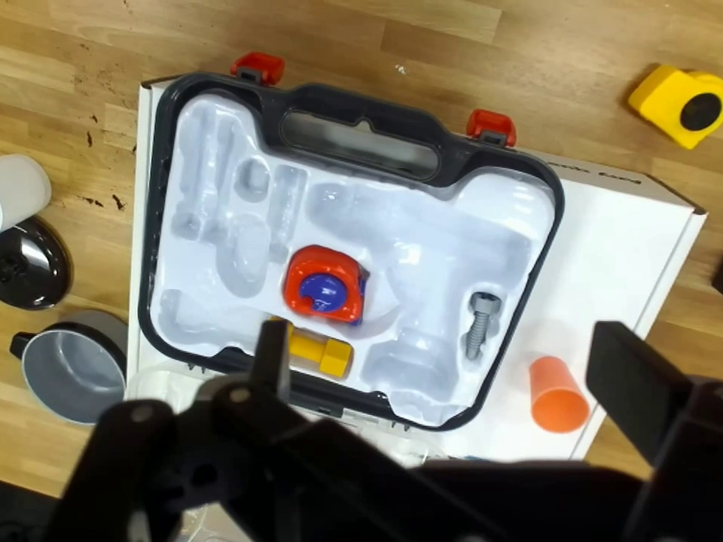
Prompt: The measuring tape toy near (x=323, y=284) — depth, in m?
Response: 0.395 m.

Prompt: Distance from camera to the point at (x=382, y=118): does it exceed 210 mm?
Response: Yes.

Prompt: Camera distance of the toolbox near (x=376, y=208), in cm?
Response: 39.2 cm.

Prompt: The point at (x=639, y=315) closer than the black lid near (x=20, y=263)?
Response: Yes.

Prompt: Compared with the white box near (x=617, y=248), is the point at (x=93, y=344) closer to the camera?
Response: No.

